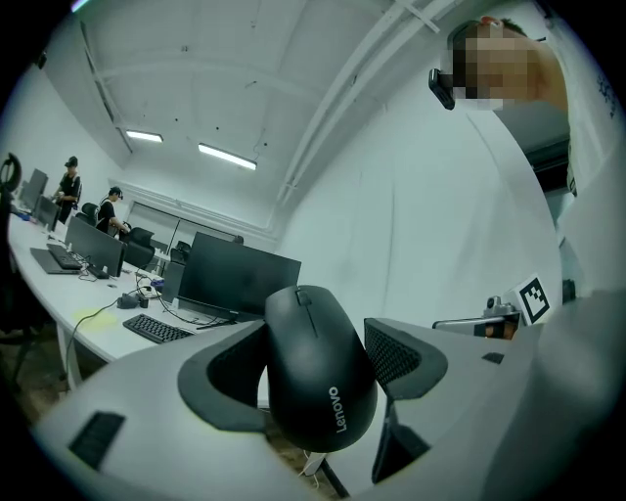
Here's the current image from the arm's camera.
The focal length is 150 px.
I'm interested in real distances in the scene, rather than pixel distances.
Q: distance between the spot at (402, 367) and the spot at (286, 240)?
3.3 m.
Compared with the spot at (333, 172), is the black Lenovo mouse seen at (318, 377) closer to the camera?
Yes.
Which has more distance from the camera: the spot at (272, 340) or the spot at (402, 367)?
The spot at (272, 340).
